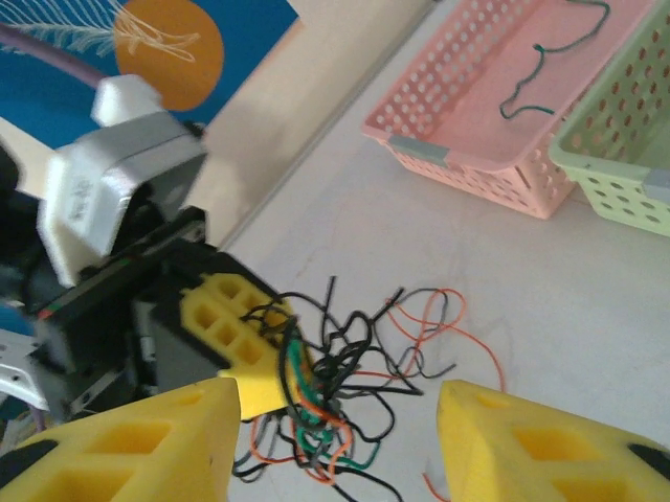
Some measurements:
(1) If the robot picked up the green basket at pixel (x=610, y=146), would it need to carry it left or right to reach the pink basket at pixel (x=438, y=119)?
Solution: left
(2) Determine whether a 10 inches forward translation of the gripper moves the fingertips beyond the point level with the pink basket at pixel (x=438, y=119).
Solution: no
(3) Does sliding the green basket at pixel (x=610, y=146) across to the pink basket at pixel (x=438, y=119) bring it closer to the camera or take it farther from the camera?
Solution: farther
